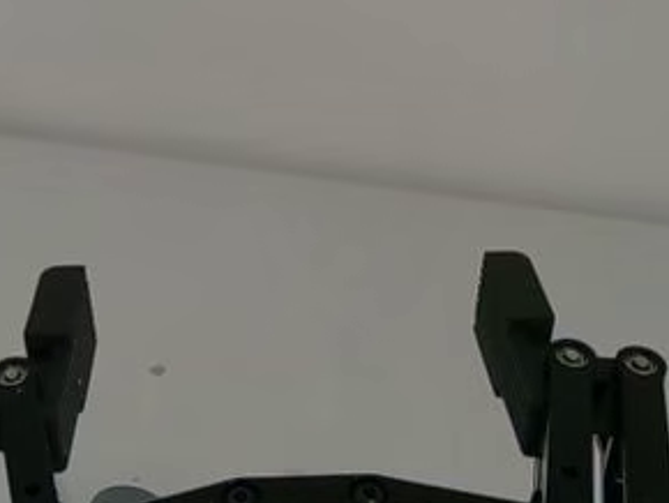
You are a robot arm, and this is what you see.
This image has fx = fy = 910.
The spot at 455,197 is how far from the spot at 111,416?
A) 14 in B) 23 in C) 8 in
C)
Looking at this photo, would you say the spot at 425,275 is nearer to the camera than the spot at 111,416?
A) No B) Yes
A)
Estimate how far the spot at 425,275 lies from the spot at 271,146 in the physical scene.
A) 9 in B) 18 in C) 2 in D) 5 in
D)
how far away is the spot at 455,197 from the camera in this shot
A) 18 in B) 36 in
A)
How far from the camera would you say the spot at 363,372 is?
A) 14 in B) 8 in
A)
From the camera's viewpoint, is the spot at 370,51 closer in than the spot at 635,363?
A) Yes B) No
B)
Give me the depth of the spot at 271,146.
A) 18 in B) 8 in
A)
Calculate the distance from the spot at 370,51 to the spot at 635,363.
A) 3 in B) 12 in C) 8 in D) 5 in
B)
